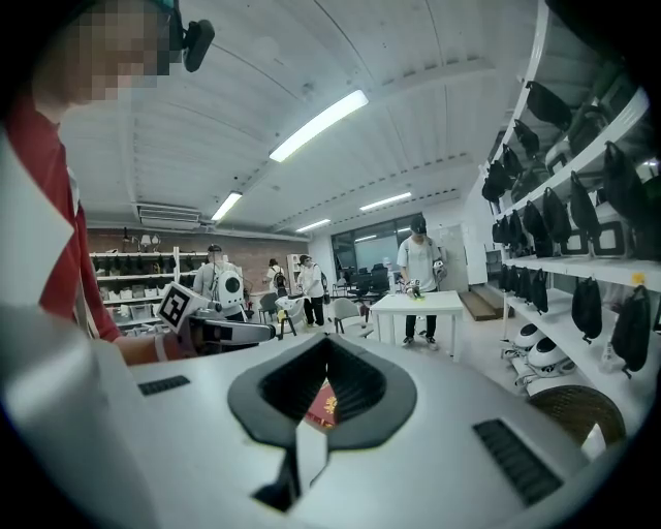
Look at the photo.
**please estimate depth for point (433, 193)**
About 3.796 m from the camera.

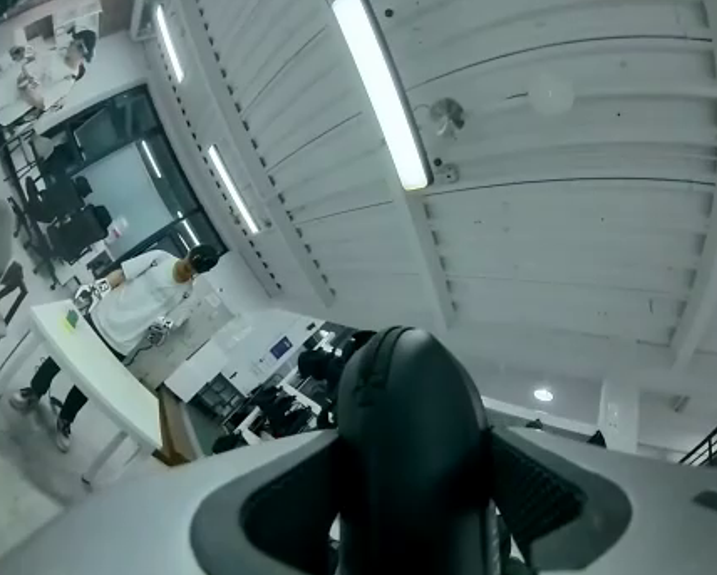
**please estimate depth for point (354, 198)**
About 2.314 m from the camera.

